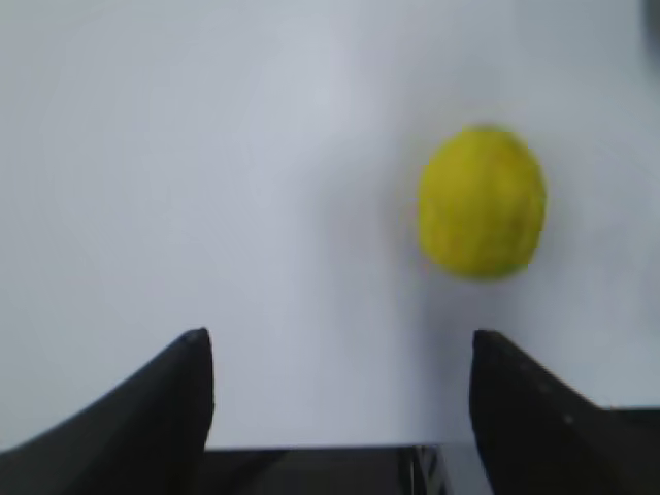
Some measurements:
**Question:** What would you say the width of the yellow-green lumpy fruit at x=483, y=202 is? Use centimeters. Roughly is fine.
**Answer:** About 6 cm.

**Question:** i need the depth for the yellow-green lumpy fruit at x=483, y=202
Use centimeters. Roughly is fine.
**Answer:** Looks like 22 cm.

